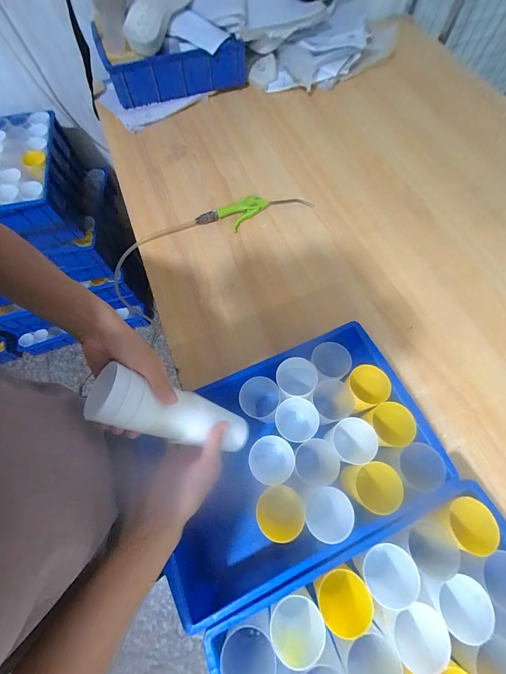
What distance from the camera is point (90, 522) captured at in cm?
26.0

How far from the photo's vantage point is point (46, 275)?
12.90 inches

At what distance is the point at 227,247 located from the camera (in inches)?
27.21

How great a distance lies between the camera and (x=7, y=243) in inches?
12.69

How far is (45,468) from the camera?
222mm

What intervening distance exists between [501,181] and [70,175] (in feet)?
4.741

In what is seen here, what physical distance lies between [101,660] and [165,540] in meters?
0.099

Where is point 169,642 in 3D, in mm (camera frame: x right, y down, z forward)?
(-284, 1035, 963)

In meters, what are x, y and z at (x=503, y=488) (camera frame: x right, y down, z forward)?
(0.428, 0.258, 0.485)

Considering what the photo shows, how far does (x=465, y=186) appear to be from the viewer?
0.876m

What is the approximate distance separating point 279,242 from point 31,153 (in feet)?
2.944

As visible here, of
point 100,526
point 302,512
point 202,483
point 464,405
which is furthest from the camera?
point 464,405

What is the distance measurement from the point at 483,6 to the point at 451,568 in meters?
2.107

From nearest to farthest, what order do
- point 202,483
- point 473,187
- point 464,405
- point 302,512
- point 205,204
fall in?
point 202,483 → point 302,512 → point 464,405 → point 205,204 → point 473,187

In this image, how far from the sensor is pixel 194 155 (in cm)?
81.7

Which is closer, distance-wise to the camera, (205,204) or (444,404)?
(444,404)

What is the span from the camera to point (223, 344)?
1.934 ft

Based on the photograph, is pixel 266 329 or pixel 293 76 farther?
pixel 293 76

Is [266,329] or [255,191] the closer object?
[266,329]

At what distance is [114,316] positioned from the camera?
325 millimetres

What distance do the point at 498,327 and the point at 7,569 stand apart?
851 mm

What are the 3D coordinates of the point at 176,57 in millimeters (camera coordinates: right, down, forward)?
(-330, -1214, 1234)

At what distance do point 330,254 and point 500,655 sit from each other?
2.216ft
